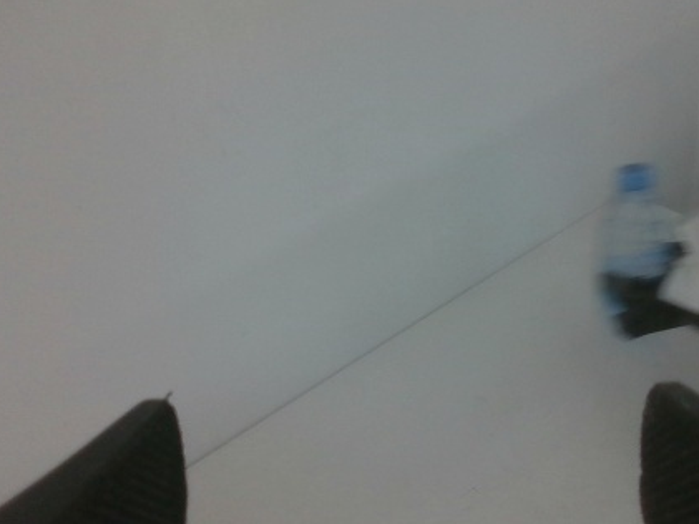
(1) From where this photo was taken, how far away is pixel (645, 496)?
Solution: Roughly 0.116 m
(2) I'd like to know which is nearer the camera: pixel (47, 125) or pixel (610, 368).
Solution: Pixel (47, 125)
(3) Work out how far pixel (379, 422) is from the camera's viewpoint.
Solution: Roughly 0.726 m
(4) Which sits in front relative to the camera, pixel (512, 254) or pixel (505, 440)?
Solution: Pixel (505, 440)
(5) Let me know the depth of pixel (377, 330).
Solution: Roughly 0.798 m
